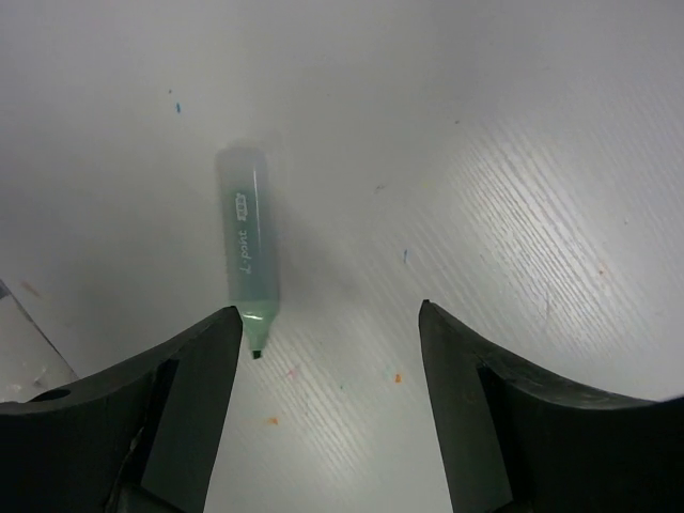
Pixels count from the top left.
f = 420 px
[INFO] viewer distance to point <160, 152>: 20.8 cm
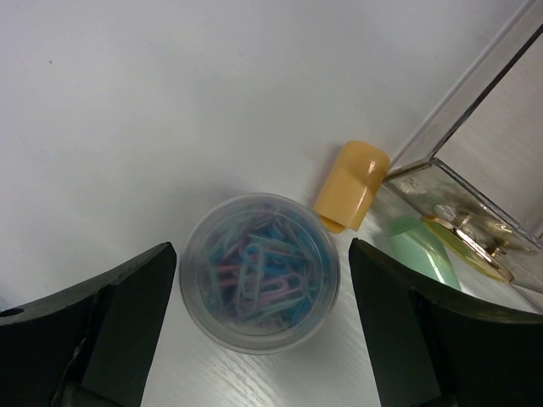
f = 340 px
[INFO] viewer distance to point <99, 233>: 17.7 cm
